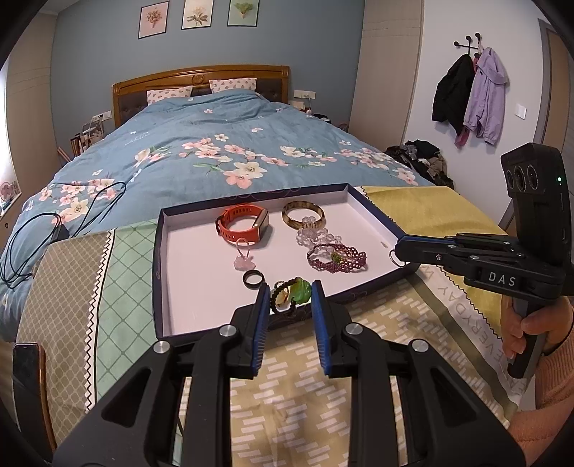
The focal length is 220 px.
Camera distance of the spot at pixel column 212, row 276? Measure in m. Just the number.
0.226

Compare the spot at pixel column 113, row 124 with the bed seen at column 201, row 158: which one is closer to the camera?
bed seen at column 201, row 158

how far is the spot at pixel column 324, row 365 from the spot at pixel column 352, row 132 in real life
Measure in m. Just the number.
2.862

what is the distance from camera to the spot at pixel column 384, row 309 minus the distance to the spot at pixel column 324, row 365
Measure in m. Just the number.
0.142

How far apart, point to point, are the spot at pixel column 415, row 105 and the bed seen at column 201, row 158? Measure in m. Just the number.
1.939

